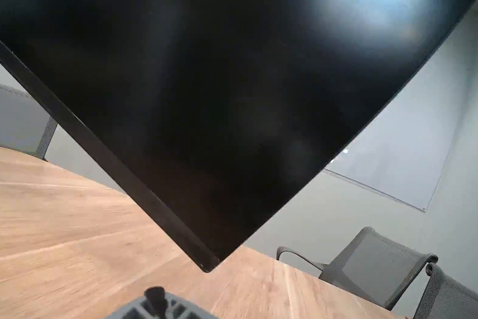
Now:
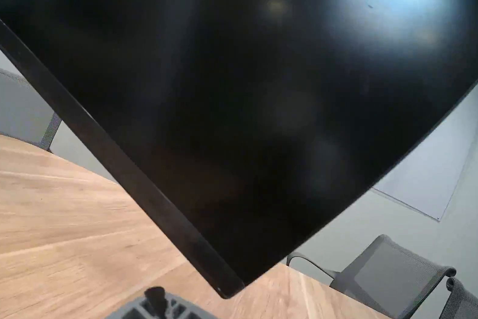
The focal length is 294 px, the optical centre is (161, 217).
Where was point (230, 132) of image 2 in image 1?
[203, 152]
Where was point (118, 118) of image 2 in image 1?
[122, 143]
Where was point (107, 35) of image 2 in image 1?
[111, 81]
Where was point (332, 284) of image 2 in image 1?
[321, 276]
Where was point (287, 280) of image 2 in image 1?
[271, 269]
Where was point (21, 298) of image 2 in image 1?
[47, 285]
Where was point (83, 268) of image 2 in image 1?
[92, 262]
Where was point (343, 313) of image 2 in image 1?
[322, 297]
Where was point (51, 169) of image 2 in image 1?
[53, 178]
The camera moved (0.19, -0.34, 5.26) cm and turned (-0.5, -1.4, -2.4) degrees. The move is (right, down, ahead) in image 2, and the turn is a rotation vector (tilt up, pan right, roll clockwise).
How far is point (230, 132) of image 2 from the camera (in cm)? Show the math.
Same point in image 1: (203, 152)
Lens distortion: small
Without the rotation = (203, 152) rotated by (0.5, 1.4, 2.4) degrees = (213, 151)
Disparity in y = 151 − 132 = 19 px
Pixels from centre = 151 − 217 = -66 px
Depth = (focal length × move down − pixels from centre × move ahead) / disparity = (294 × (-0.34) − (-66) × 5.26) / 19 = (-99.96 − (-347.16)) / 19 = 247.2 / 19 = 13.0 cm
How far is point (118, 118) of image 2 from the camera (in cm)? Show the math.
Same point in image 1: (122, 143)
Lens distortion: small
Without the rotation = (122, 143) rotated by (0.5, 1.4, 2.4) degrees = (132, 139)
Disparity in y = 139 − 118 = 21 px
Pixels from centre = 139 − 217 = -78 px
Depth = (focal length × move down − pixels from centre × move ahead) / disparity = (294 × (-0.34) − (-78) × 5.26) / 21 = (-99.96 − (-410.28)) / 21 = 310.32 / 21 = 14.8 cm
